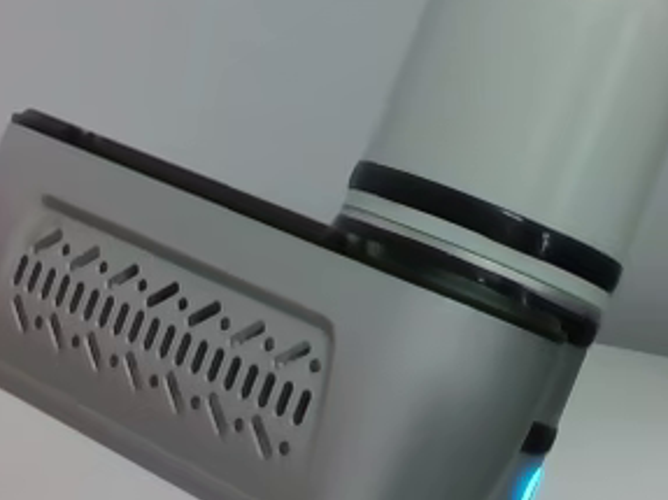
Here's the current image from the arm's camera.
the depth at the point at x=375, y=431? No need to be exact.
Answer: 0.26 m
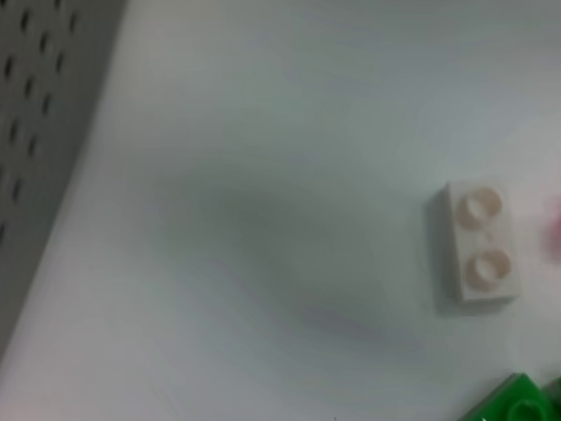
the depth at the point at x=444, y=160? No need to be exact.
Answer: 0.20 m
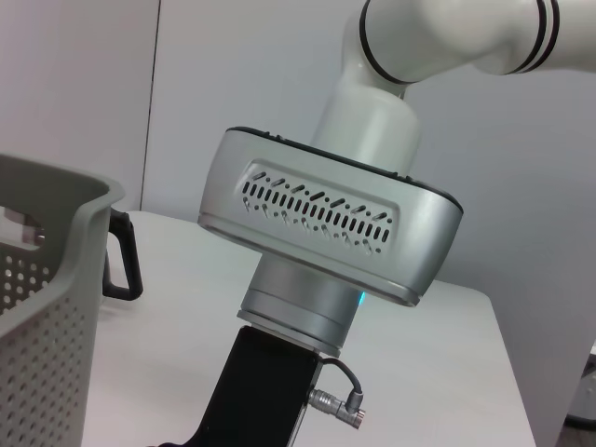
the depth at the point at x=33, y=43? No need to be exact.
Answer: 0.63 m
